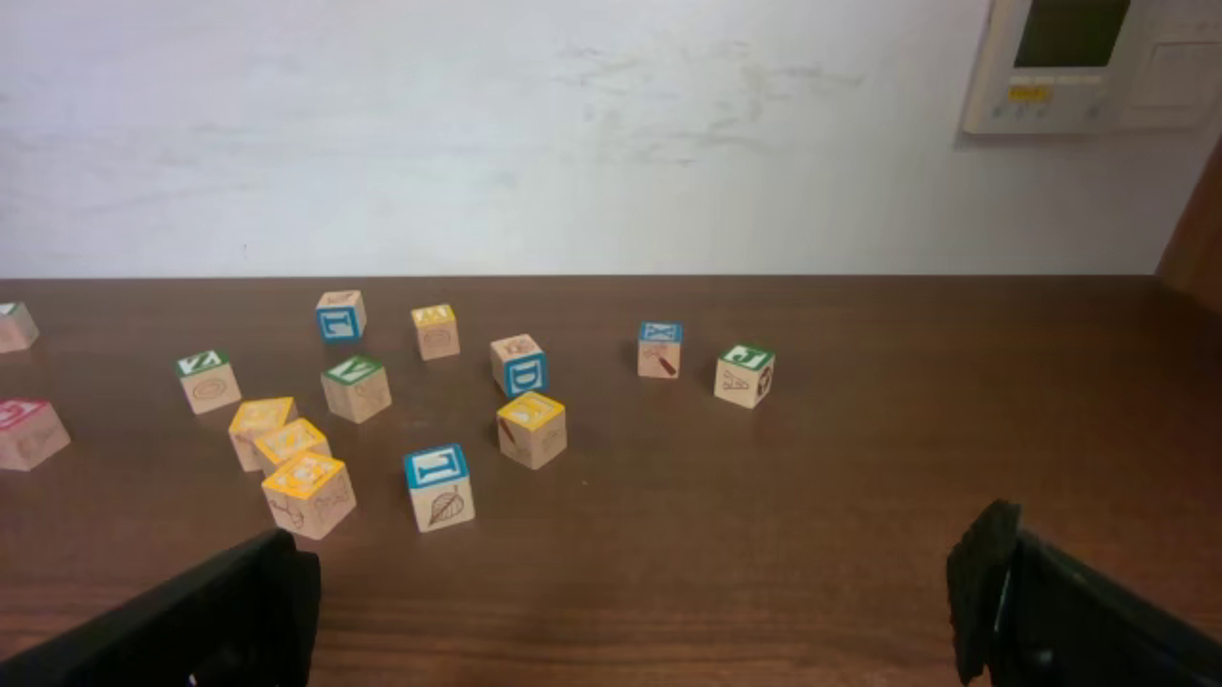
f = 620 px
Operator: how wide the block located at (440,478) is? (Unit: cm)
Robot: roughly 3 cm
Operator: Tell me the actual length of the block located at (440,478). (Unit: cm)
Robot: roughly 4 cm
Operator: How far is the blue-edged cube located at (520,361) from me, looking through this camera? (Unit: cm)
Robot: roughly 43 cm
